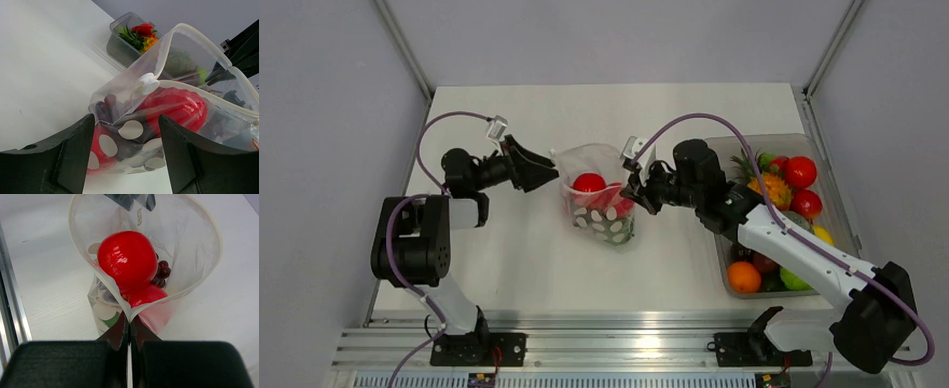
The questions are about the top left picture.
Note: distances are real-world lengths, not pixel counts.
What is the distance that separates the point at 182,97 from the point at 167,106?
0.65 inches

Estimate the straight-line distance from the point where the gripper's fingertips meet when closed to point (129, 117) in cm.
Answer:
1.9

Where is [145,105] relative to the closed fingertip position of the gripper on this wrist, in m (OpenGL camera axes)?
(0.017, 0.012, -0.009)

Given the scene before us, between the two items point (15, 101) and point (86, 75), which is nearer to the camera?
point (15, 101)

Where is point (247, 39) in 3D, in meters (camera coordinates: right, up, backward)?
(0.185, 0.093, -0.245)

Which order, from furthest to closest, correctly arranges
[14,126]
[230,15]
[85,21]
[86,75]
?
1. [230,15]
2. [85,21]
3. [86,75]
4. [14,126]

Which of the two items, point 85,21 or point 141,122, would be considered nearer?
point 141,122

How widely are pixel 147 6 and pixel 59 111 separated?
684 mm

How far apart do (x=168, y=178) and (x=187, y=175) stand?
12.48 inches

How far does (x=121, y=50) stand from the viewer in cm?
49.2

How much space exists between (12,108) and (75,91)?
0.126 m

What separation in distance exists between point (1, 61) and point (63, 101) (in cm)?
14.0

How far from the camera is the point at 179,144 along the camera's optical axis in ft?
0.313

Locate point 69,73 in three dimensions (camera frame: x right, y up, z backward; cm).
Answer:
(-14.8, 6.2, -38.4)

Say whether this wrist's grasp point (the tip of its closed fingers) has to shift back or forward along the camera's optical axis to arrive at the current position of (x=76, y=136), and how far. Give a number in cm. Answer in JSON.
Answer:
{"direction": "back", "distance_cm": 5.3}

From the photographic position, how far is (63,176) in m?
0.079

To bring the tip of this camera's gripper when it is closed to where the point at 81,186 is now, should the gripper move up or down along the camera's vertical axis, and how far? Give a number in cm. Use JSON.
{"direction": "down", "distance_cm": 4.2}

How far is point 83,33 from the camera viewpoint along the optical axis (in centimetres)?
52.6

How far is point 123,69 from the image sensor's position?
0.532 metres

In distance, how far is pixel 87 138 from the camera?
121mm

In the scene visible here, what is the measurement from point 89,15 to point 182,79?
0.537m

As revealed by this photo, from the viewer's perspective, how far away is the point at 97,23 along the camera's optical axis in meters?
0.626

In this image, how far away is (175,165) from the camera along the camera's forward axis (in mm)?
103

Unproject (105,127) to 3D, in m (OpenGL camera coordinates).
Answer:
(-0.029, -0.034, -0.184)

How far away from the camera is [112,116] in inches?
7.07

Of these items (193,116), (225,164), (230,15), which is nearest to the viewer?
(225,164)

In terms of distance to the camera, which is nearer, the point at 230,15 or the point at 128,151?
the point at 128,151
